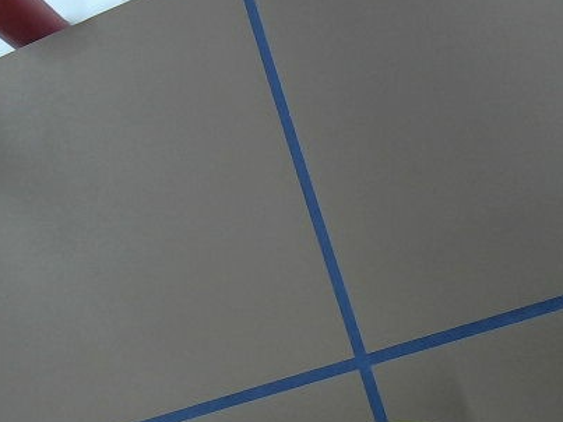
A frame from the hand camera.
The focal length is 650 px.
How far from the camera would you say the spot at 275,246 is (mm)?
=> 560 mm.
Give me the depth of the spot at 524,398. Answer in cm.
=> 48.6 cm.
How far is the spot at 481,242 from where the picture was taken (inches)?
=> 20.5 in.
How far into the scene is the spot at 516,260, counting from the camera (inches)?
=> 20.1 in.
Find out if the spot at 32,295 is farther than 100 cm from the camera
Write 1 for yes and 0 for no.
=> 0
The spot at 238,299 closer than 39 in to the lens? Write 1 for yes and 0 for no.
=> 1
